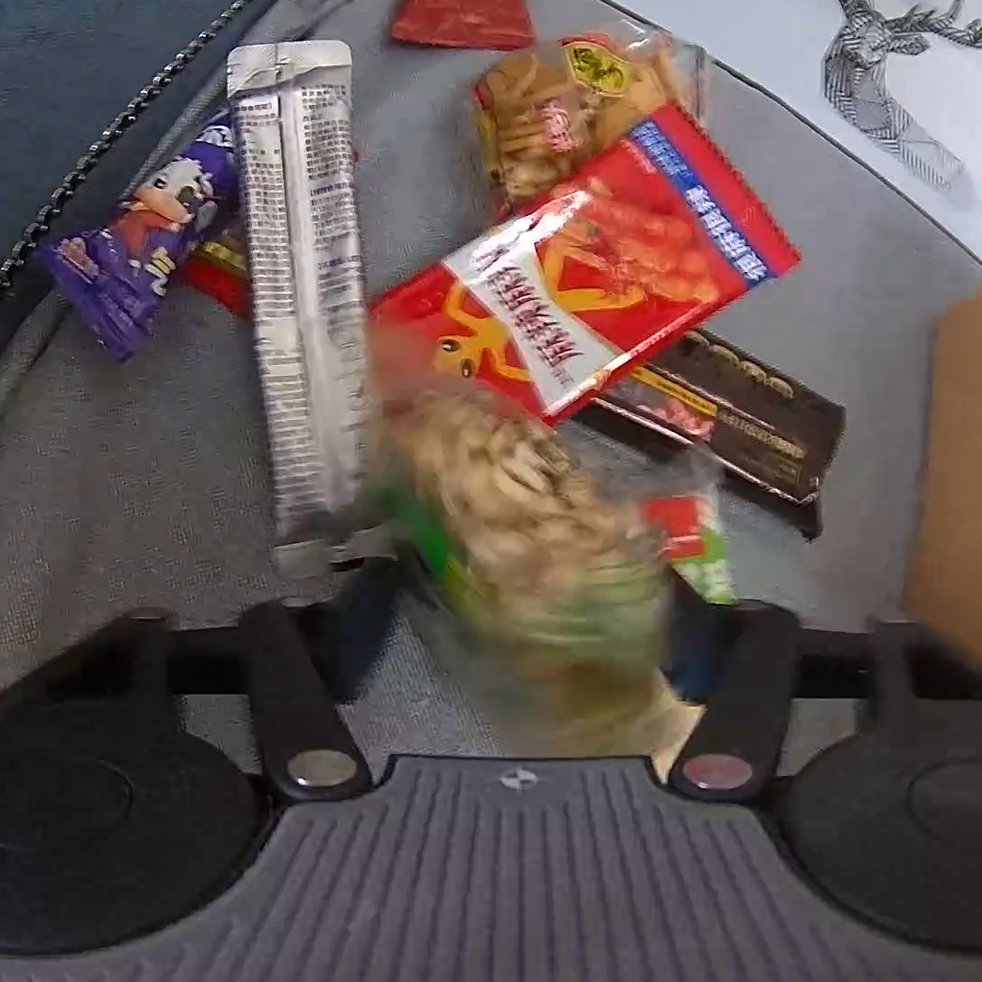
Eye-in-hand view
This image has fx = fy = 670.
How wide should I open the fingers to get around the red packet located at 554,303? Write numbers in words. Five centimetres.
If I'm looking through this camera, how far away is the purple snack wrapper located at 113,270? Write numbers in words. Fifteen centimetres.
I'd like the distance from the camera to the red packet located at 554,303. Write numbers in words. Nineteen centimetres.
